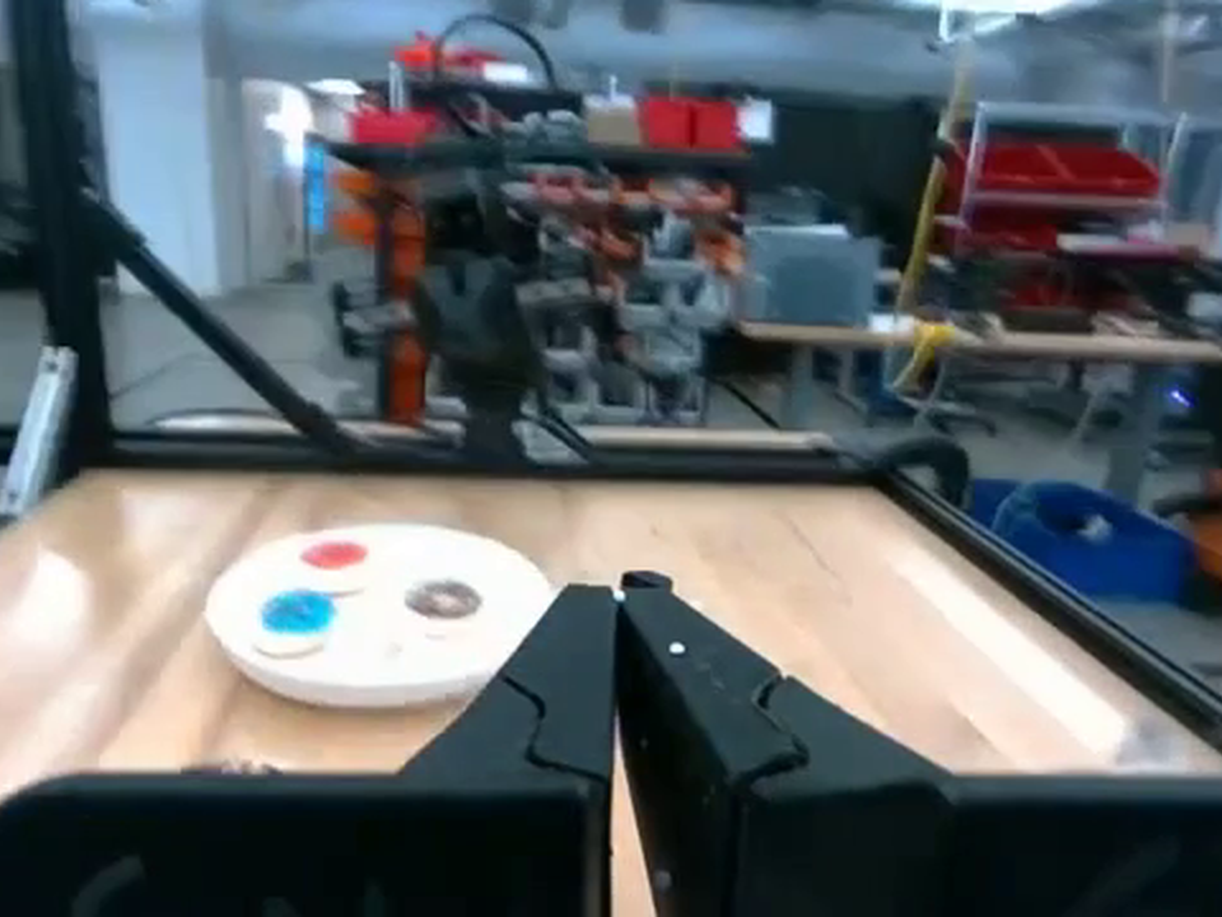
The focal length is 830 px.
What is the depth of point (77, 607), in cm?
48.5
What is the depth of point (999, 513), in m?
2.496
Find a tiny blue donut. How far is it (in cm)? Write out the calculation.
Position in the image: (299, 612)
Edge pixels: (263, 612), (334, 612)
Size in the image = 334 - 263 = 71 px
Actual size ~ 3.9 cm
Distance from the camera = focal length * actual size / size in the image = 830 * 3.9 / 71 = 45.6 cm
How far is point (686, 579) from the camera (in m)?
0.556
